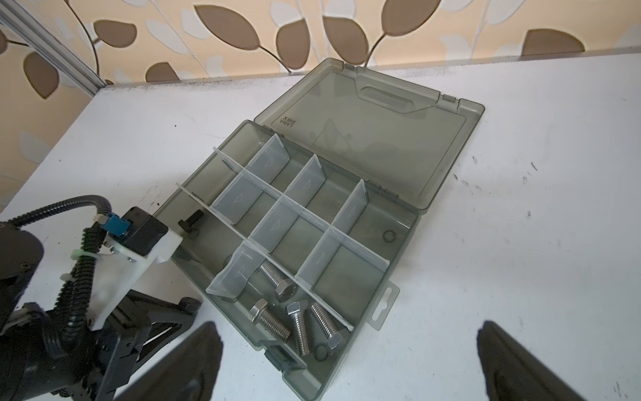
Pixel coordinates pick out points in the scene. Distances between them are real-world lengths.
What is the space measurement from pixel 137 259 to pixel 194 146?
0.921 feet

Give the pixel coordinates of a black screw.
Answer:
[190, 222]

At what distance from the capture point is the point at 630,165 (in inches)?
10.78

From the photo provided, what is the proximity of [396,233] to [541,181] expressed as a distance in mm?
192

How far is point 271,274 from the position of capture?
31.8 centimetres

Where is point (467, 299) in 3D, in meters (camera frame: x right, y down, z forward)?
(0.158, 0.099, 0.267)

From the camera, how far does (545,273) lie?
0.255 m

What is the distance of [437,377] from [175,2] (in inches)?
25.85

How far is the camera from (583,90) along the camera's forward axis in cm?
33.3

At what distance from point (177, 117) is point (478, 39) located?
0.579 metres

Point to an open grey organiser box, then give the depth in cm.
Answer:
[322, 388], 23.0 cm

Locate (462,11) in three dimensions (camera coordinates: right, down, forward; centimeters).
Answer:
(22.8, -28.4, 38.0)

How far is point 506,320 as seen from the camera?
249mm

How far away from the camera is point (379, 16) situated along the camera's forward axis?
1.375ft

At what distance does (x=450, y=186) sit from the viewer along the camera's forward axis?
327mm

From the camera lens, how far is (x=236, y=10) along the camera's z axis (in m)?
0.467

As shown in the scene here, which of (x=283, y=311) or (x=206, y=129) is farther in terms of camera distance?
(x=206, y=129)

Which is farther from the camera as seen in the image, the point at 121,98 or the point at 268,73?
the point at 121,98

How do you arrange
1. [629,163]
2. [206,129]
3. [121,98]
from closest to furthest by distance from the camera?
[629,163] < [206,129] < [121,98]

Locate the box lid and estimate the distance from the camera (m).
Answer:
(370,143), 0.385 m
